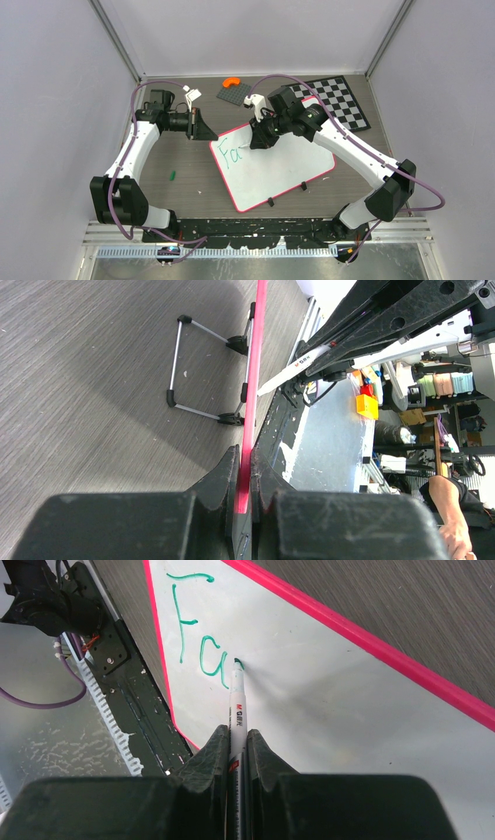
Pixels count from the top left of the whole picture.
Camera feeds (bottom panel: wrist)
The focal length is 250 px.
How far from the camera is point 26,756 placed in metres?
0.534

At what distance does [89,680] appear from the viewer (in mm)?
464

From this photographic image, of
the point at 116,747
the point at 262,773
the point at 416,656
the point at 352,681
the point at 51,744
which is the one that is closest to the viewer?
the point at 262,773

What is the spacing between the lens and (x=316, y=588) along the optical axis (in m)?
0.333

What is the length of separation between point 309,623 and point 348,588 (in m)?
0.251

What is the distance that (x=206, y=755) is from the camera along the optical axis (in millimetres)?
99

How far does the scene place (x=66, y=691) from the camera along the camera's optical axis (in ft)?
1.591

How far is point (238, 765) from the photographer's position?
11.0 cm

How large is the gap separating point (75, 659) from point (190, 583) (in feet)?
1.391

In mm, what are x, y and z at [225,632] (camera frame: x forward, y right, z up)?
(171, -13, 48)

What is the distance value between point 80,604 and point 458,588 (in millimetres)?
514

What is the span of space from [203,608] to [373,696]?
0.385 feet

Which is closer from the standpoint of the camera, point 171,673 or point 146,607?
point 171,673

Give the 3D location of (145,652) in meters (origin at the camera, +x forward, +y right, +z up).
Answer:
(0.426, -0.167, 0.086)

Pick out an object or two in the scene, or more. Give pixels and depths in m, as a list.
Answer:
- marker (237, 700): 0.148 m
- whiteboard (350, 705): 0.141 m

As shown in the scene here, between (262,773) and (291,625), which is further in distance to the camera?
(291,625)

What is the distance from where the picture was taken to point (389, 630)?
31.1 centimetres

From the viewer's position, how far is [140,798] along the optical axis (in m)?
0.033
